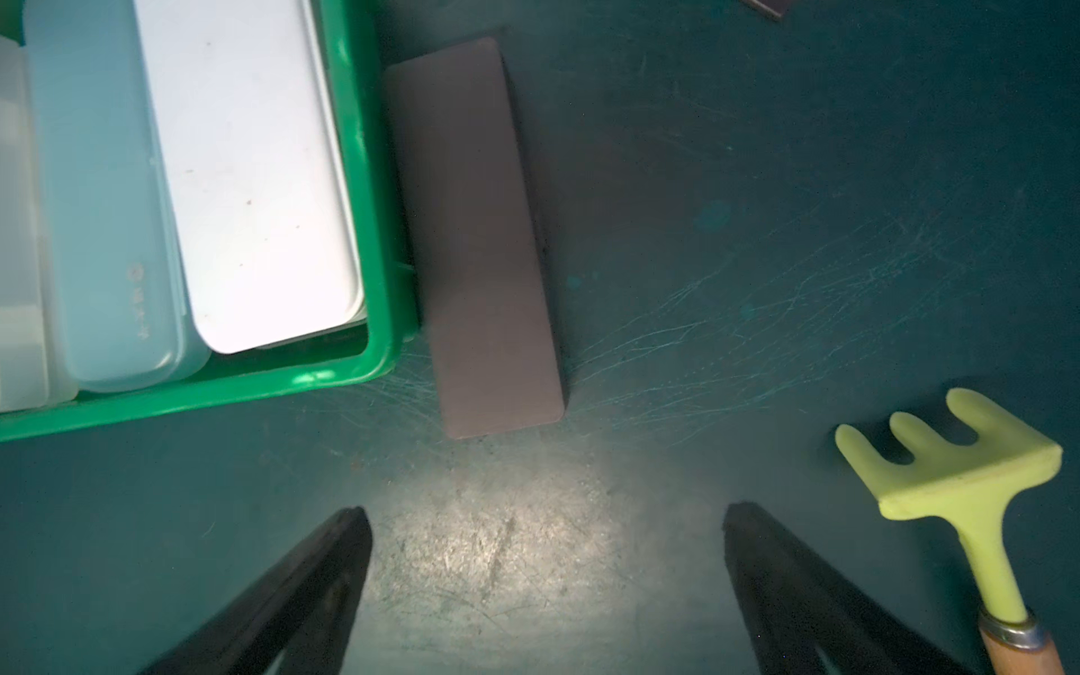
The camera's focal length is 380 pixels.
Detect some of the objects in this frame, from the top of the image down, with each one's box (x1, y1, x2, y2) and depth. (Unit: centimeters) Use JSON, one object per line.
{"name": "green plastic basket", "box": [0, 0, 417, 442], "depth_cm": 16.8}
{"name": "white case", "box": [135, 0, 363, 353], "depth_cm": 18.2}
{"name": "dark brown object", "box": [385, 38, 565, 439], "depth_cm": 20.1}

